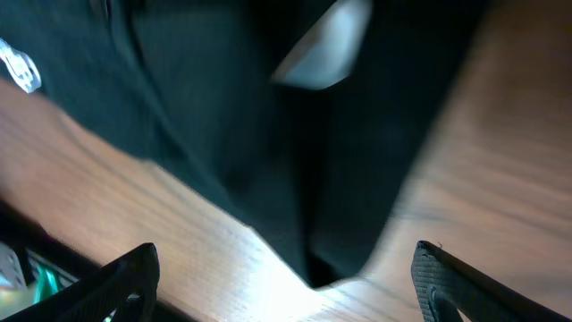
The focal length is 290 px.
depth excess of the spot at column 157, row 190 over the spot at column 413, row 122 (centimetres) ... 8.8
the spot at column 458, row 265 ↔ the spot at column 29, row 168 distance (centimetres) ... 35.8
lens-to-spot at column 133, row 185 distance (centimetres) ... 23.1
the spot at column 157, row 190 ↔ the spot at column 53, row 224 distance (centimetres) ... 17.5
